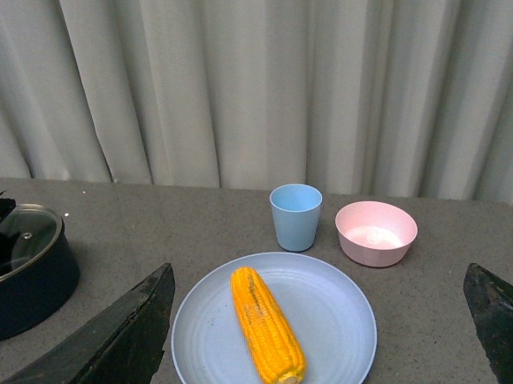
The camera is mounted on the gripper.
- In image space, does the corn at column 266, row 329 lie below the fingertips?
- yes
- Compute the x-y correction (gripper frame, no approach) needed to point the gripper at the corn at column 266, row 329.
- left by 2.6 cm / down by 22.9 cm
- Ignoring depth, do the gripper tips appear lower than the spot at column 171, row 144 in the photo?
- yes
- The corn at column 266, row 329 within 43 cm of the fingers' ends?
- yes
